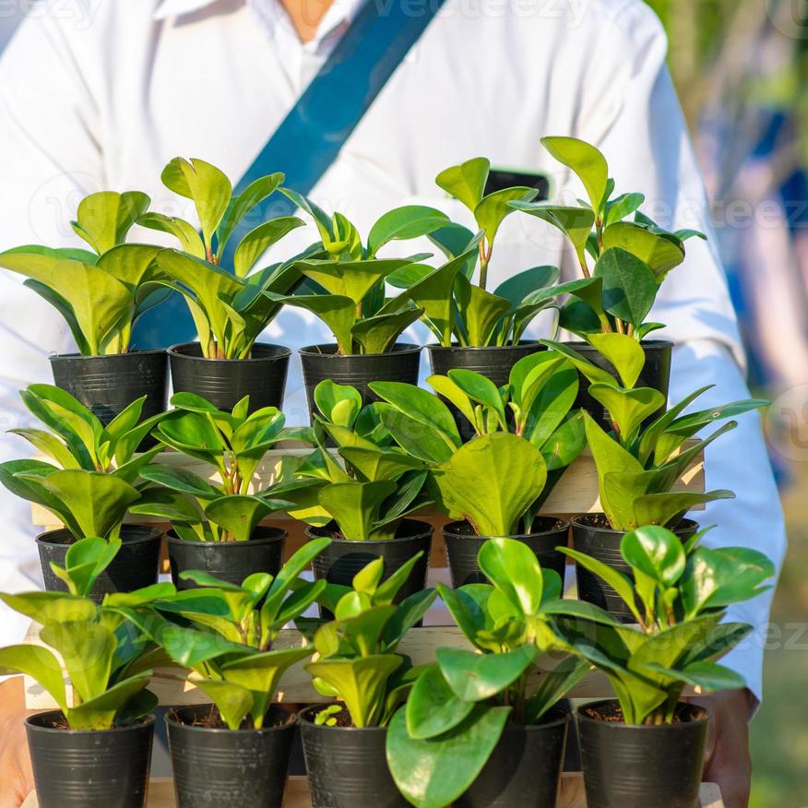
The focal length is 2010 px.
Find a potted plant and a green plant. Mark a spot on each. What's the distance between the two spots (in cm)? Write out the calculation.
Potted plant: at (657, 669), depth ~ 129.0 cm
Green plant: at (483, 675), depth ~ 126.4 cm
Offset across the image ~ 11.6 cm
Depth offset = 129.0 - 126.4 = 2.6 cm
Straight-line distance = sqrt(offset across the image**2 + depth offset**2) = sqrt(11.6**2 + 2.6**2) = 11.9 cm
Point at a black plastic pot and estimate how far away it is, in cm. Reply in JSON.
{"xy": [642, 764], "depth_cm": 134.7}
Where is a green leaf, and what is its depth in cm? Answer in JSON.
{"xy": [443, 756], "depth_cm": 130.3}
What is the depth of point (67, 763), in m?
1.383
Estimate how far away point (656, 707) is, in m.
1.359
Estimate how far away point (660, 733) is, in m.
1.342
